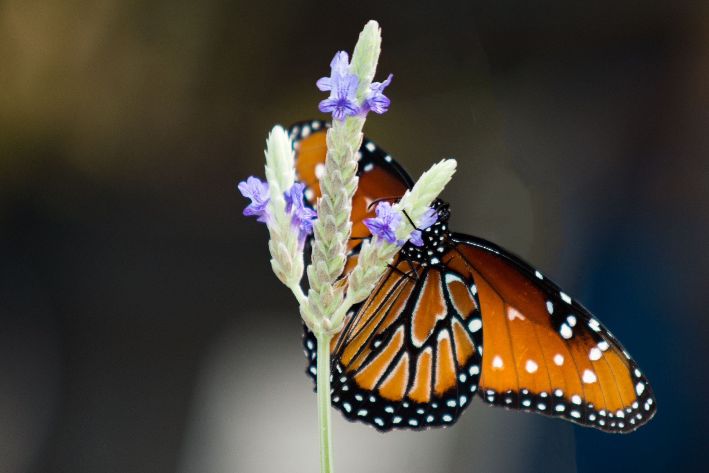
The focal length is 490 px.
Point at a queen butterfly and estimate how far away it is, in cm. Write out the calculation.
Position in the image: (463, 328)
Endpoints: (296, 169), (636, 427)
Apparent size = sqrt((636 - 296)^2 + (427 - 169)^2) = 427 px
True size ≈ 7.2 cm
Depth = focal length * true size / apparent size = 490 * 7.2 / 427 = 8.3 cm
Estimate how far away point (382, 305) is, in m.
0.08
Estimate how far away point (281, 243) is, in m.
0.04
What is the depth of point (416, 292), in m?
0.08
